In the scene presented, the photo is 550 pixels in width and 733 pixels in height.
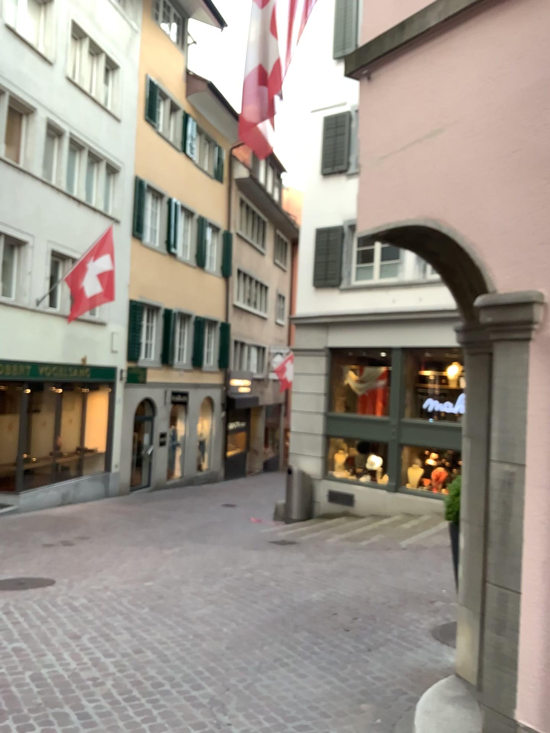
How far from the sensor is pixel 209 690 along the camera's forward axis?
12.6 ft

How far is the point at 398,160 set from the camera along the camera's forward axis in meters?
3.23

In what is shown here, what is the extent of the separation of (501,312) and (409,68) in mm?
1447

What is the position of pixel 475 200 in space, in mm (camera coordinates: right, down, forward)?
(902, -742, 2807)

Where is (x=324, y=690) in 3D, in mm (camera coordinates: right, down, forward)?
(299, 2052, 3908)

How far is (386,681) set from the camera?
4051 mm

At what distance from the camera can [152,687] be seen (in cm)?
383

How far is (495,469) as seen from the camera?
2678 millimetres

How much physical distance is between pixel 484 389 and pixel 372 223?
1.20m

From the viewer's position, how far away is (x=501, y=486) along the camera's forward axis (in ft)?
8.65

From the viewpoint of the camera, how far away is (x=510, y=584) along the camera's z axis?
253 centimetres

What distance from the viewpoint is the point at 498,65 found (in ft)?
8.98

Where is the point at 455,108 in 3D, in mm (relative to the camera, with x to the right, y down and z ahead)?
(847, -1208, 2932)

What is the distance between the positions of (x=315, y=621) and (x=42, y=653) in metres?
2.05

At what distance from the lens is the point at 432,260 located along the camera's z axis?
3.52 metres
